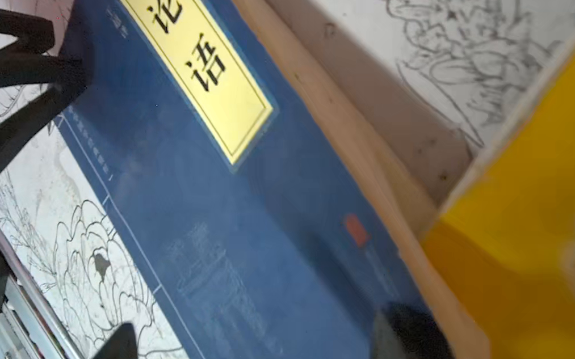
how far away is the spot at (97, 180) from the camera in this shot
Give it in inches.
I'd estimate 7.4 inches.

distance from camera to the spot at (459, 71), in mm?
109 millimetres, roughly.

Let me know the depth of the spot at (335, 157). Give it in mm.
109 millimetres or so.

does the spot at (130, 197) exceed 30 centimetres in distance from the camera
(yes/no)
no

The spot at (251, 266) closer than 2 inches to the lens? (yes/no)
no

